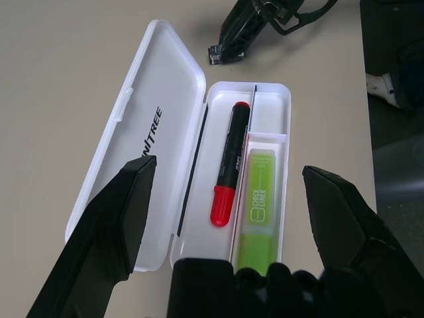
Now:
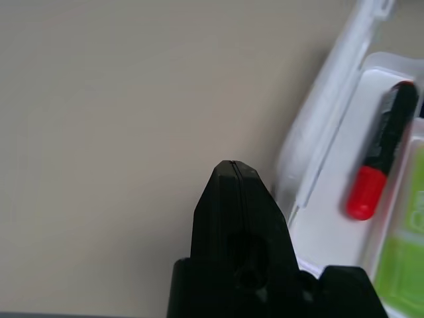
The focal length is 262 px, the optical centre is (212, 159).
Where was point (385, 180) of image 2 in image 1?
[234, 192]
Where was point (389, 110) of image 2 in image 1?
[229, 132]
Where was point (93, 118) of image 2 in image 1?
[11, 211]
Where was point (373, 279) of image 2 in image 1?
[236, 266]
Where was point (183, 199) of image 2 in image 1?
hidden
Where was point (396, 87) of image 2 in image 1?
[233, 109]
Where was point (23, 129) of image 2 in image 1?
out of view
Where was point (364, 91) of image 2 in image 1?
[214, 117]
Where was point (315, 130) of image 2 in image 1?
[175, 169]
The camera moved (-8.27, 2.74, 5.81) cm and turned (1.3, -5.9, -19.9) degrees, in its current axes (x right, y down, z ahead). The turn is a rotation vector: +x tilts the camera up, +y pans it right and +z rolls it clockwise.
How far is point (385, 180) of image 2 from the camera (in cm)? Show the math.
Match in image 1: (234, 192)
Lens distortion: small
Without the rotation = (234, 192) rotated by (-1.3, 5.9, 19.9) degrees = (247, 209)
Disparity in x = 247 − 385 = -138 px
Pixels from centre = 247 − 212 = 35 px
Depth = (focal length × move right − pixels from centre × move ahead) ÷ disparity = (262 × (-8.27) − 35 × 5.81) ÷ (-138) = (-2166.74 − 203.35) ÷ (-138) = -2370.09 ÷ (-138) = 17.2 cm
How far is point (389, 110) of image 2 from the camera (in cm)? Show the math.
Match in image 1: (229, 132)
Lens distortion: small
Without the rotation = (229, 132) rotated by (-1.3, 5.9, 19.9) degrees = (263, 150)
Disparity in x = 263 − 389 = -126 px
Pixels from centre = 263 − 212 = 51 px
Depth = (focal length × move right − pixels from centre × move ahead) ÷ disparity = (262 × (-8.27) − 51 × 5.81) ÷ (-126) = (-2166.74 − 296.31) ÷ (-126) = -2463.05 ÷ (-126) = 19.5 cm
